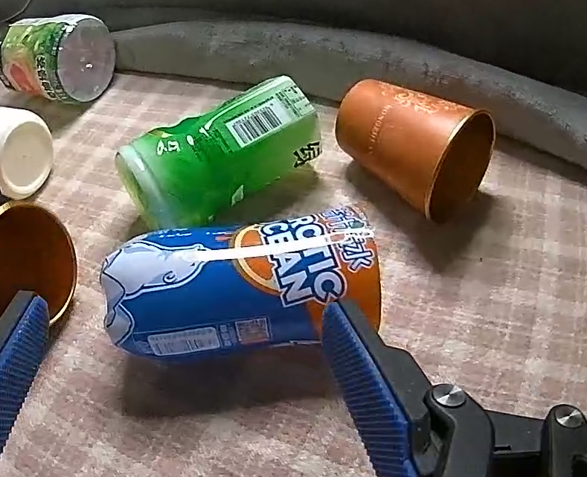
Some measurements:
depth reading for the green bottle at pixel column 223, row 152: 25 centimetres
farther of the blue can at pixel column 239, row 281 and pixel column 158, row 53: pixel column 158, row 53
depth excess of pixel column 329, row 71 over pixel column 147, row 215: 8 centimetres
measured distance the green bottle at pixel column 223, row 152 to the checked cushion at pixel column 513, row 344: 20 centimetres
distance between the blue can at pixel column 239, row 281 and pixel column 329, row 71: 21 centimetres
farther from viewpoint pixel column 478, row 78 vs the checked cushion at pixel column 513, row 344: pixel column 478, row 78
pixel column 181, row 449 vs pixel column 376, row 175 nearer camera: pixel column 181, row 449
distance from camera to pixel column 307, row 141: 28 centimetres
